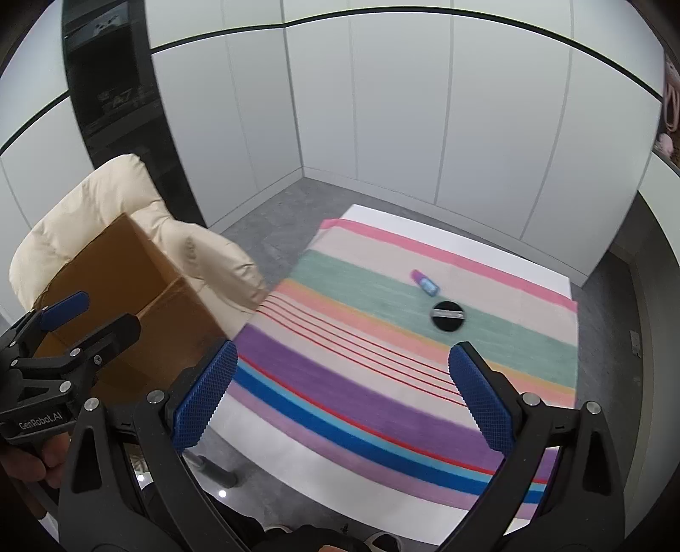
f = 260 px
Given the cream padded chair at (127,204) and the round black compact at (446,316), the farther one from the lens is the cream padded chair.
In the depth comparison of the striped cloth at (361,373) and the open cardboard box at (123,271), the closer one is the striped cloth.
The spot at pixel (347,485) is at a depth of 23.3 centimetres.
Seen from the camera, the spot at pixel (362,482) lies at a depth of 23.6 centimetres.
